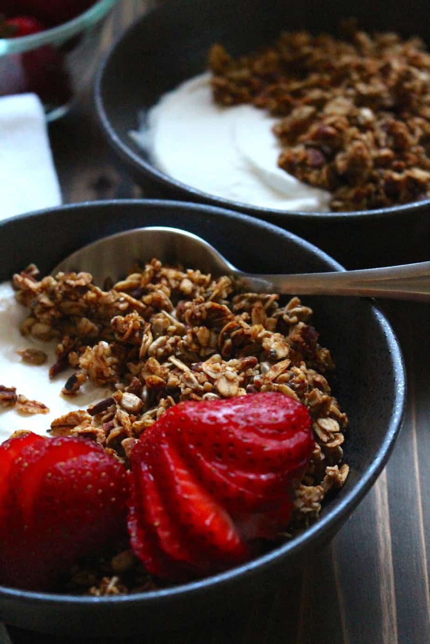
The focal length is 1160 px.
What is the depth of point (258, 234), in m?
0.290
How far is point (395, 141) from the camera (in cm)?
34.0
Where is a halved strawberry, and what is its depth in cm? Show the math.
Location: (215, 482)
Endpoints: (140, 557), (294, 400)
Span in the image = √((294 - 140)² + (557 - 400)²) = 220 px
Physical span ≈ 4.5 cm
Distance from the camera = focal length × physical span / span in the image = 1160 × 4.5 / 220 = 23.7 cm
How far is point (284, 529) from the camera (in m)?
0.245
